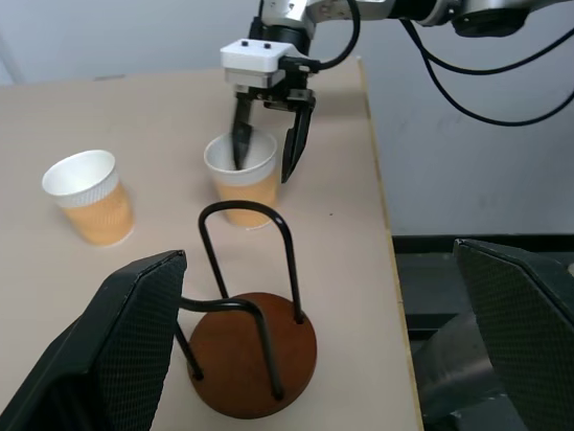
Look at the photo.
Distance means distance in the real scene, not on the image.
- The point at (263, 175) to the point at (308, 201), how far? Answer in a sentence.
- The direct distance between the point at (263, 175) and the point at (308, 201) works out to 0.060 m.
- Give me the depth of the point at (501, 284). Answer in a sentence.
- The point at (501, 284) has a depth from the camera of 0.085 m.
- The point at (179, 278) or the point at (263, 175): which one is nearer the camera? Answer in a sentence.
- Of the two, the point at (179, 278) and the point at (263, 175), the one nearest the camera is the point at (179, 278).
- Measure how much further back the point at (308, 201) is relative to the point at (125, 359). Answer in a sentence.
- With the point at (125, 359) set to zero depth, the point at (308, 201) sits at 0.361 m.
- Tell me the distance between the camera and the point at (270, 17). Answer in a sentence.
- Along the camera's viewing axis, the point at (270, 17) is 0.358 m out.
